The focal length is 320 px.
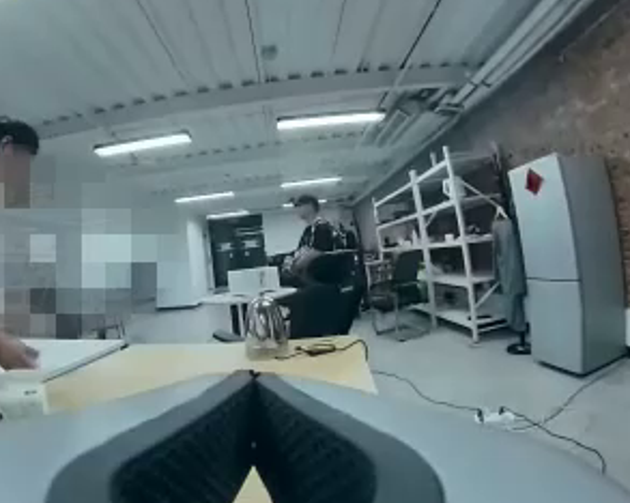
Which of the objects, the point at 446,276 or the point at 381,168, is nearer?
the point at 446,276

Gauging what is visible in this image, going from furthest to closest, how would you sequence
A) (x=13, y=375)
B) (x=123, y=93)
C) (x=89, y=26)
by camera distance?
1. (x=123, y=93)
2. (x=89, y=26)
3. (x=13, y=375)

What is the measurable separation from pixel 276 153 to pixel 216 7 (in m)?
2.82

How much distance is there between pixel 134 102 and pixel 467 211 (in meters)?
3.89

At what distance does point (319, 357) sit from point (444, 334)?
115.51 inches

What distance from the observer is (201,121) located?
348.5 cm

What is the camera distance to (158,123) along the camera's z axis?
3.19m

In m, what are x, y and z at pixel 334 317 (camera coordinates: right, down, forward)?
(0.091, 0.298, 1.487)

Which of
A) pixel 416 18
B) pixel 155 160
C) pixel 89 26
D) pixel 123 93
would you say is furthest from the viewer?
pixel 155 160

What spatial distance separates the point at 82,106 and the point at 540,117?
4371 mm

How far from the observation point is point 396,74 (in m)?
3.04

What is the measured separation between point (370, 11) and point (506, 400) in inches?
114.17

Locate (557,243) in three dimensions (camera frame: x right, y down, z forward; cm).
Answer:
(165.2, -1.6, 201.1)

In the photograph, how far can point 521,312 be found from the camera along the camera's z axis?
2.60 meters

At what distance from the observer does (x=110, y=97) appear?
255.3cm

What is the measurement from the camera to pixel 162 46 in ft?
6.72

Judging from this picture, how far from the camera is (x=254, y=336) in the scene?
1.10m

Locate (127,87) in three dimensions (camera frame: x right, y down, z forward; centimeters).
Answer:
(-171.8, -152.8, 246.3)

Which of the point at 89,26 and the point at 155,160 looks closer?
the point at 89,26

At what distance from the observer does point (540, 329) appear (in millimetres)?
2249

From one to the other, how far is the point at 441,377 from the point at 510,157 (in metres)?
2.18

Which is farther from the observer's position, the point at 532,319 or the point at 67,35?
the point at 532,319

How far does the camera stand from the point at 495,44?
2716 mm
